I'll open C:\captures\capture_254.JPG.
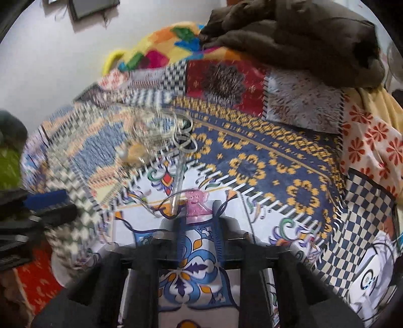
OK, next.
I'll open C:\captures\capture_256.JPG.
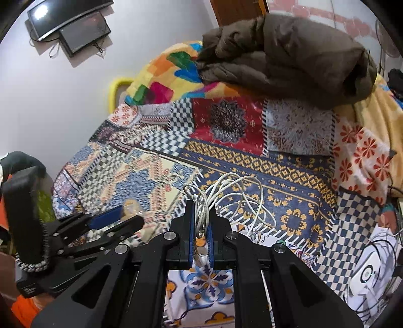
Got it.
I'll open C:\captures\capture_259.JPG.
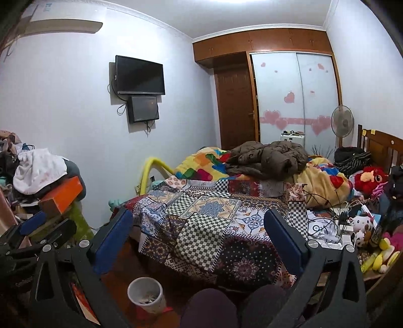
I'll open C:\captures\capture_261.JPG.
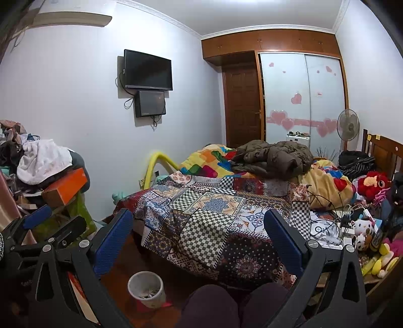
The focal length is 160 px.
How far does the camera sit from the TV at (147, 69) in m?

Its depth is about 1.392 metres.

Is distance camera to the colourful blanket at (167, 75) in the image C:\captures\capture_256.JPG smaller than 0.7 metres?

yes

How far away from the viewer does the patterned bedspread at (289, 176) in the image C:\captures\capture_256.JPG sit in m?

Its depth is about 0.224 metres.

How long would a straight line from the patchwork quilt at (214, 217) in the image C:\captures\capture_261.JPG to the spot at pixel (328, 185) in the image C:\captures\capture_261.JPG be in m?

roughly 0.738 metres

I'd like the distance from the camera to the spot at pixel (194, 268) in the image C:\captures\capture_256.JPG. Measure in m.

Approximately 0.191 metres.

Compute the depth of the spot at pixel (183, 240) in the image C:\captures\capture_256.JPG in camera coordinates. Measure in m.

The depth is 0.076 metres.

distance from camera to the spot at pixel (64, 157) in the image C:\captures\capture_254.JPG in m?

Roughly 0.249 metres.

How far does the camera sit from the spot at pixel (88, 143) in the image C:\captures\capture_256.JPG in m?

Roughly 0.551 metres from the viewpoint.

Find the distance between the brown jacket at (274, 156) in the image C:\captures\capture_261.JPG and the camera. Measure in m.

I'd say 0.807 metres.

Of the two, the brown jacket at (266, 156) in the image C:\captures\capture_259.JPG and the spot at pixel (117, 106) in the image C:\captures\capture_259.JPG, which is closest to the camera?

I'd say the brown jacket at (266, 156) in the image C:\captures\capture_259.JPG.

